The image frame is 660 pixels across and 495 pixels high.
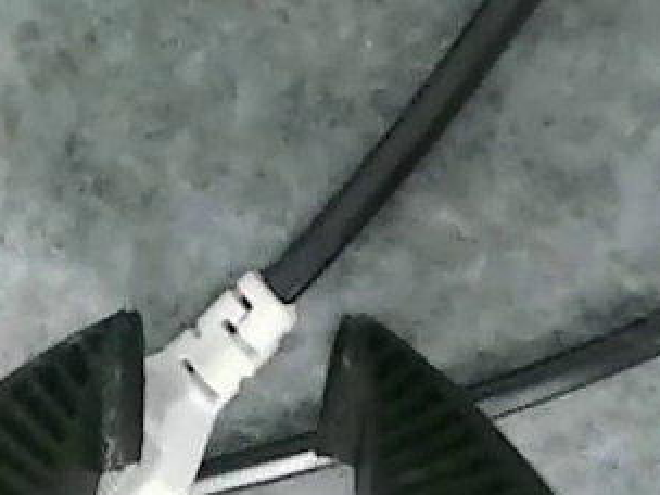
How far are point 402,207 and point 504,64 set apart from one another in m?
0.021

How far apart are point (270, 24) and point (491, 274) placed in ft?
0.134

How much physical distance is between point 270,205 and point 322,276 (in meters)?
0.011

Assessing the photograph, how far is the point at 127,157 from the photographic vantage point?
12.2 centimetres

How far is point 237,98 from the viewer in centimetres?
11.8

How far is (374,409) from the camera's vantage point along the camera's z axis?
0.353 ft

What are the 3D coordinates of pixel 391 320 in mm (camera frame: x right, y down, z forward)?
(8, 9, 126)

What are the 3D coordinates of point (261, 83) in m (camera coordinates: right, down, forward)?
(-0.008, -0.020, 0.118)

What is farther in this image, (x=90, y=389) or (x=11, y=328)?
(x=11, y=328)

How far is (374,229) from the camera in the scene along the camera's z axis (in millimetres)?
123

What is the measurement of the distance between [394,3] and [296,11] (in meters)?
0.011

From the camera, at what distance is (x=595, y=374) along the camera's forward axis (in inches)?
4.93

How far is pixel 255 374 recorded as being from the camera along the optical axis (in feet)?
0.425

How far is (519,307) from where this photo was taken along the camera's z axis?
12.5 cm

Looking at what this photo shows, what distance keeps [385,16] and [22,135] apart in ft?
0.157

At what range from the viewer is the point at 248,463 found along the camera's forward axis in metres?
0.131

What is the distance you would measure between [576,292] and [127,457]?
5.8cm

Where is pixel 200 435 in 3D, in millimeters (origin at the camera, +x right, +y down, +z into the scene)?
(-17, 24, 127)

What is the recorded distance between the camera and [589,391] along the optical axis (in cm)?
12.8
